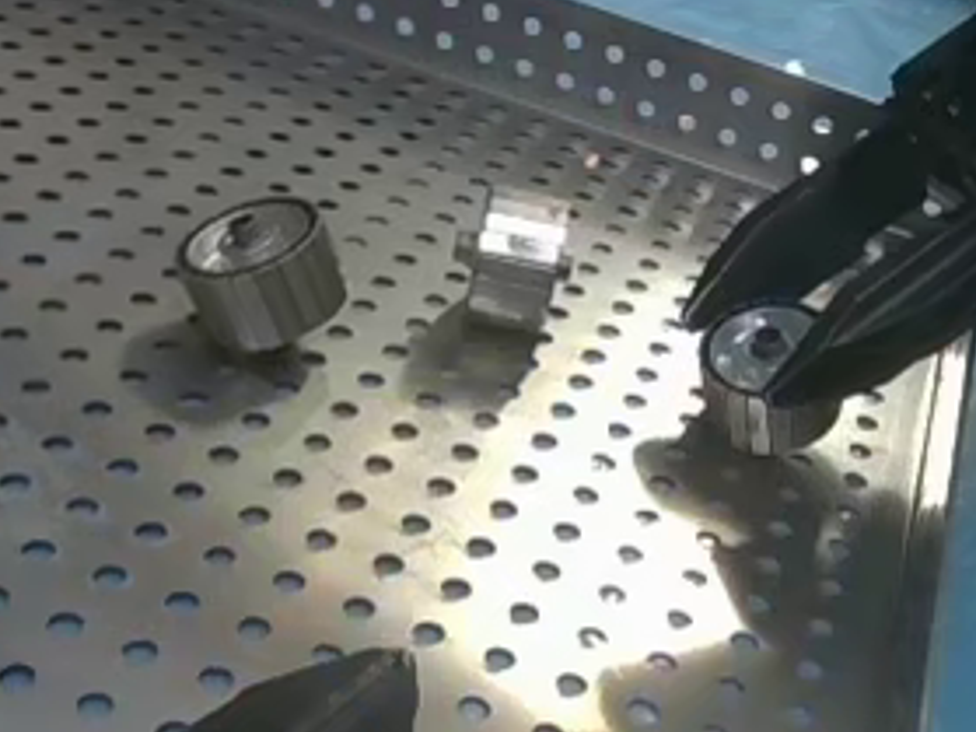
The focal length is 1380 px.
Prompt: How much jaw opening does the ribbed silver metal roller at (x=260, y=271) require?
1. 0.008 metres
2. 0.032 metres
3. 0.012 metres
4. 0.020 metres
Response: 2. 0.032 metres

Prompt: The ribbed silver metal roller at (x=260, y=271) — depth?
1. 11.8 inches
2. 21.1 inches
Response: 1. 11.8 inches

